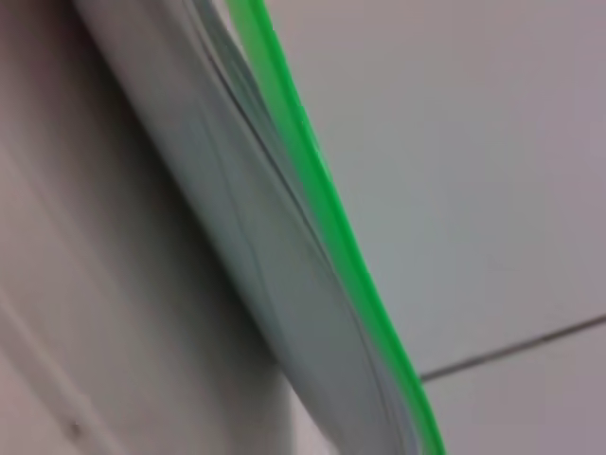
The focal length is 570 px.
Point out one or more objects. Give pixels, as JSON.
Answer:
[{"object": "zipper", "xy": [322, 203]}]

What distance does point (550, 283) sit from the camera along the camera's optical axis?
404 mm

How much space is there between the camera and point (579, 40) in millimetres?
413

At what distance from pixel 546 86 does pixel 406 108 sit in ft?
0.338

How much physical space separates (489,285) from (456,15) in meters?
0.189

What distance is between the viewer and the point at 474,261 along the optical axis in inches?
16.16

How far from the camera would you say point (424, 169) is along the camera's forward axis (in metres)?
0.414

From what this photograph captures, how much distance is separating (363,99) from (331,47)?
4.1 cm

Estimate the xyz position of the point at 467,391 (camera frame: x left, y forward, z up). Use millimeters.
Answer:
(-110, 404, -114)

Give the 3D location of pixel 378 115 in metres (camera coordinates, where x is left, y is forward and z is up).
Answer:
(-0.049, 0.407, 0.080)

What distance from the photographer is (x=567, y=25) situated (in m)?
0.411

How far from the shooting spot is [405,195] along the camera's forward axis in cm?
41.6

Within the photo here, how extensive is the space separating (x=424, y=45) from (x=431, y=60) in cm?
1.1

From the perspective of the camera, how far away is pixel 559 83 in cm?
41.6

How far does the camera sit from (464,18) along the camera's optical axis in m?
0.401
